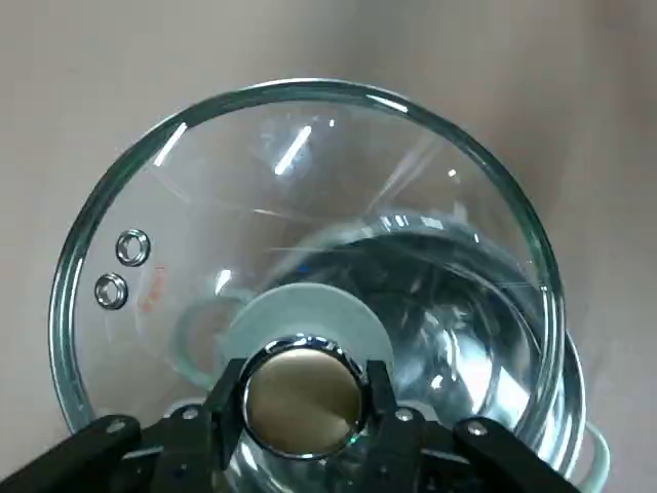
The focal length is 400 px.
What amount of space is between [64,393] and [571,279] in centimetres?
40.5

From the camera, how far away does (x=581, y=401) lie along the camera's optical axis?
0.203m

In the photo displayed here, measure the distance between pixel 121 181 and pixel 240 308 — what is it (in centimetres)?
9.3

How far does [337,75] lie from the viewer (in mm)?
365

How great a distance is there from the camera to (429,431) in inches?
4.14

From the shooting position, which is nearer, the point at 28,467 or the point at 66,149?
the point at 28,467

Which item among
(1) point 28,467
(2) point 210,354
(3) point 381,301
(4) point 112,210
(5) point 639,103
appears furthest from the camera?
(5) point 639,103

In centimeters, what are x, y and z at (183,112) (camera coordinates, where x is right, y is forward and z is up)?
(-6.3, 17.0, 6.0)

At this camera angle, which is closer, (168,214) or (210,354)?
(168,214)

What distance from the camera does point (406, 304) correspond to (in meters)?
0.199

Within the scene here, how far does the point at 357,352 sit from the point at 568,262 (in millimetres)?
323

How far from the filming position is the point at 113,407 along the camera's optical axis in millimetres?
213

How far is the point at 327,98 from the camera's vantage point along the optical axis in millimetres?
173

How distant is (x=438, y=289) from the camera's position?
0.638 feet

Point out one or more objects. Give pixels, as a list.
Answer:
- glass lid (308, 205)

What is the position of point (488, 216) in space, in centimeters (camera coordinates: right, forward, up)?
(8.4, 21.1, 1.9)

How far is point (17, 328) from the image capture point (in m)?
0.382

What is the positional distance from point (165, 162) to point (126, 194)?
0.88 inches
